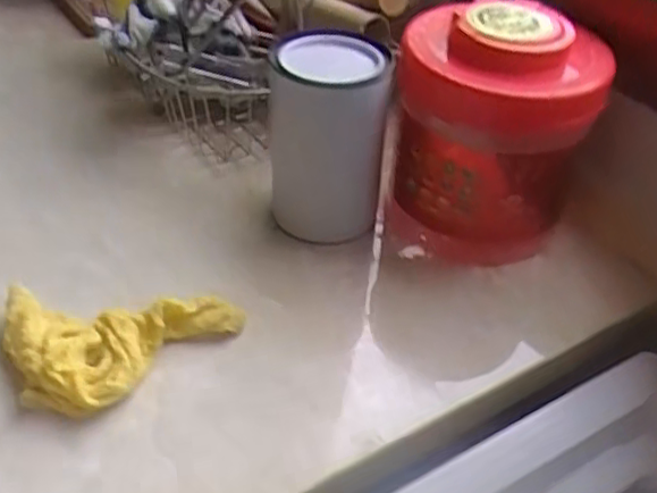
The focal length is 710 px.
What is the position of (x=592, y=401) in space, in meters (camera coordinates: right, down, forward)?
(0.200, 0.117, 0.536)

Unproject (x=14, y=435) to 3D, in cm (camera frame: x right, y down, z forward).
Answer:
(-20.5, 12.3, 45.8)

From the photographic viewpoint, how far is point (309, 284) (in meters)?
0.599

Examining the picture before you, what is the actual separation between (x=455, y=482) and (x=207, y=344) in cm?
20.2

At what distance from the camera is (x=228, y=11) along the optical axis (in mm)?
666

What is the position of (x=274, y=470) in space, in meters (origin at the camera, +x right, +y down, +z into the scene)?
(-0.035, 0.143, 0.450)

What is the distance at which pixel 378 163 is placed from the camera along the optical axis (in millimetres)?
627

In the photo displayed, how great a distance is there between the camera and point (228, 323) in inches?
20.88

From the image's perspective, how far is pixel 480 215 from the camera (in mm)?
580

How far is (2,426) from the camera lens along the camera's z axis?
0.461m

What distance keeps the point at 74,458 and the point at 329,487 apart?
16.5 cm

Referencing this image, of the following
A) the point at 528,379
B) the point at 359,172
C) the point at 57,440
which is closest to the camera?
the point at 57,440

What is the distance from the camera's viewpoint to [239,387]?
0.492m

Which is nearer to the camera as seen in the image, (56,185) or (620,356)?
(620,356)

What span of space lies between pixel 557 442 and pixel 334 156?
0.290 m

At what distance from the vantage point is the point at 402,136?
609 mm

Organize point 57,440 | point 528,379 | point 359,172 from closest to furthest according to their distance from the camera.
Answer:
point 57,440 → point 528,379 → point 359,172

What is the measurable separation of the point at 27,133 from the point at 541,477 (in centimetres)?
61.1

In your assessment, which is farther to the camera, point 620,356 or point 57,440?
point 620,356

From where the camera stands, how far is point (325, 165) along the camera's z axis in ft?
2.034

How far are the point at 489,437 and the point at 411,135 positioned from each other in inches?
10.12

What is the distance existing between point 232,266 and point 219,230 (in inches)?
1.51
